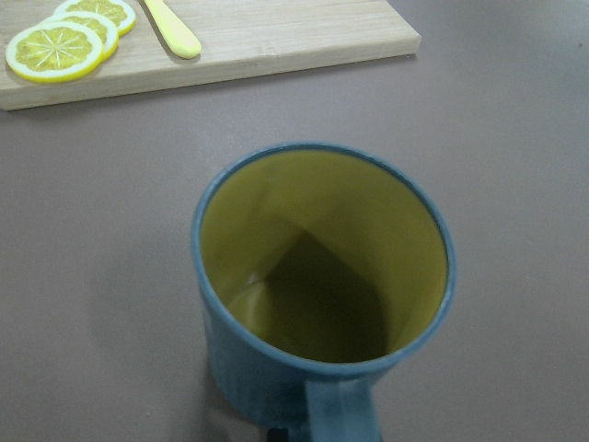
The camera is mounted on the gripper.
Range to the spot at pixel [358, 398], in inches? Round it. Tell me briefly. In this image, the depth of the spot at pixel [358, 398] is roughly 4 in.
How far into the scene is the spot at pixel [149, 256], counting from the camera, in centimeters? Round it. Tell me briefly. Seen from the camera, the spot at pixel [149, 256] lies at a depth of 23 cm.
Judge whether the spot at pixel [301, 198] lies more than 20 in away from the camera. No.
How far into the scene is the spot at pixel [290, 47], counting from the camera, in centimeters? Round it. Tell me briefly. The camera sees the spot at pixel [290, 47] at a depth of 33 cm.
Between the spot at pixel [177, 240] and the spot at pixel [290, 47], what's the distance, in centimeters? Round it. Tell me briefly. Straight-line distance, the spot at pixel [177, 240] to the spot at pixel [290, 47]: 19 cm.
